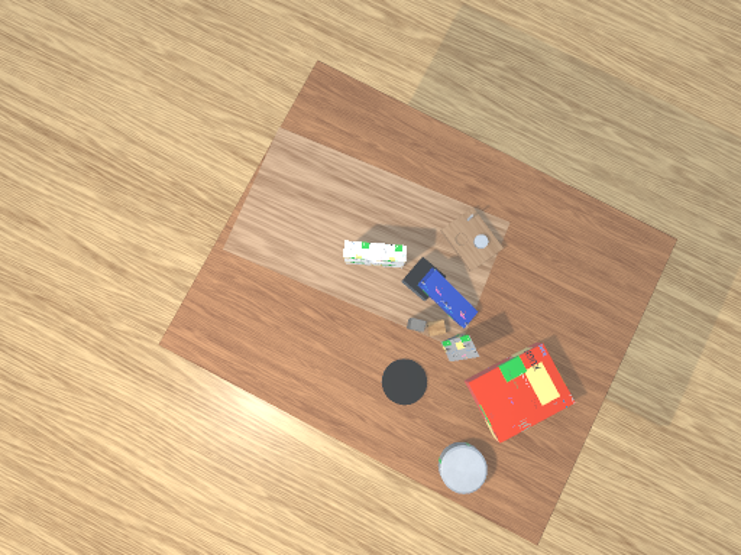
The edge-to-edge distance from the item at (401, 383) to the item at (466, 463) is 99 millimetres.
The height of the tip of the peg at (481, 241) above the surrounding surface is 7 millimetres.
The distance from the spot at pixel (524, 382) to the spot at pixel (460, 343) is 142 millimetres.
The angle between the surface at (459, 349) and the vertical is 20 degrees.
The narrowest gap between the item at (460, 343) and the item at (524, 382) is 41 millimetres.
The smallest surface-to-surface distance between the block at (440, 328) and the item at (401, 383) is 55 millimetres.
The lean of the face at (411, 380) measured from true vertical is 90 degrees.
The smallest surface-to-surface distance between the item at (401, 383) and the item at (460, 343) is 52 millimetres.
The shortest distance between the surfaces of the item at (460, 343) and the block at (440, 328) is 12 millimetres.
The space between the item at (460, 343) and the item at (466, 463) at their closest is 149 millimetres.
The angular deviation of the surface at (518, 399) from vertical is 90 degrees.
